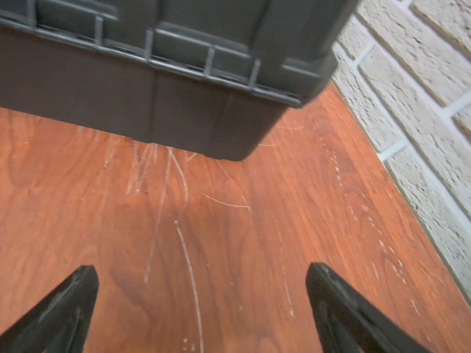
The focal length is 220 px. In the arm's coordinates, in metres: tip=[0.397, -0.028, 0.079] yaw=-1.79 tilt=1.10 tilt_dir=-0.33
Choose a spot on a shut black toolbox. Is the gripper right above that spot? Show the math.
Shut black toolbox: at (137, 59)
Spot straight below the gripper: (185, 296)
Gap right in the picture ≈ -0.047 m
Gap up in the picture ≈ 0.094 m
Picture right, in the arm's axes = (cos(yaw), sin(yaw)) = (cos(-1.79), sin(-1.79)) = (-0.217, -0.976)
Picture up, in the arm's axes = (-sin(yaw), cos(yaw)) = (0.976, -0.217)
Move = gap right × picture right + gap up × picture up = -0.047 × (-0.217, -0.976) + 0.094 × (0.976, -0.217) = (0.102, 0.025) m
Goal = tip + move = (0.397, -0.028) + (0.102, 0.025) = (0.499, -0.003) m
Length of the move = √(0.102² + 0.025²) = 0.105 m
Lined up (within 0.02 m)? 0.105 ≥ 0.02, so no
